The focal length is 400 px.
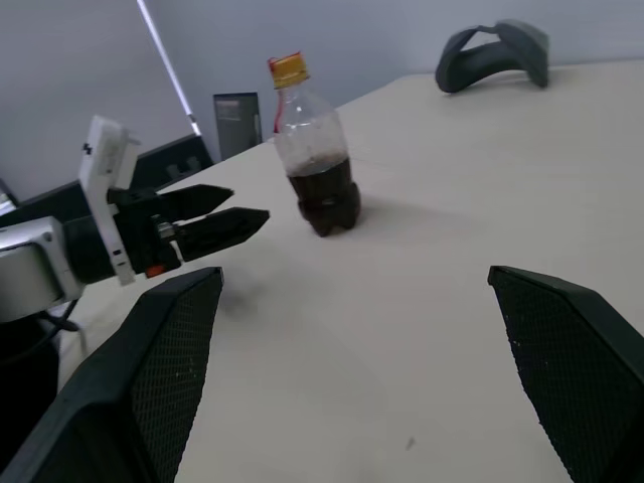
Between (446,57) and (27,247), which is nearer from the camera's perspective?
(27,247)

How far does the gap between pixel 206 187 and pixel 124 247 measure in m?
0.111

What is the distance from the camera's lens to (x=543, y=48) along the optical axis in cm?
55.1

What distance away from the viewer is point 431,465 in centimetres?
18.5

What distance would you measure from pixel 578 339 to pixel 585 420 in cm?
1.3

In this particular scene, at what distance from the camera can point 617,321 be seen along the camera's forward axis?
67 mm

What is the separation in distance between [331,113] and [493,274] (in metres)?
0.283

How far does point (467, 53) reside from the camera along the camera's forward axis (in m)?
0.650

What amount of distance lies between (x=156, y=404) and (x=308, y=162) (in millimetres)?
306

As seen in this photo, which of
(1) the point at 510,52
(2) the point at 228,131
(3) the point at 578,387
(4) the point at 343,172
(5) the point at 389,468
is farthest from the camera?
(2) the point at 228,131

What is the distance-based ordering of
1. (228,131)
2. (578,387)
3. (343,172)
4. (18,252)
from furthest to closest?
(228,131)
(343,172)
(18,252)
(578,387)

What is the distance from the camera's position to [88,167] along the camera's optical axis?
25.9 centimetres

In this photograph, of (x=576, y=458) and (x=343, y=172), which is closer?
(x=576, y=458)

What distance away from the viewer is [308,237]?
42.6cm

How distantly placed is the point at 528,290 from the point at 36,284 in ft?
1.012

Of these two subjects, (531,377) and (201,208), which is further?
(201,208)

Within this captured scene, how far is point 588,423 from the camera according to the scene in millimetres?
66

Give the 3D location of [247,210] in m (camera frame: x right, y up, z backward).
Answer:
(-0.055, 0.025, -0.321)

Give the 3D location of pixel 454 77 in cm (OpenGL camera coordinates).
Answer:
(23.9, 28.0, -67.4)

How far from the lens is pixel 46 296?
0.282 meters

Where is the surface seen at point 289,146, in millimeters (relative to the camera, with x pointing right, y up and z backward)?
(-23, 84, -350)

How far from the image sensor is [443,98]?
716 millimetres

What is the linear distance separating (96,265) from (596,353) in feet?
1.020
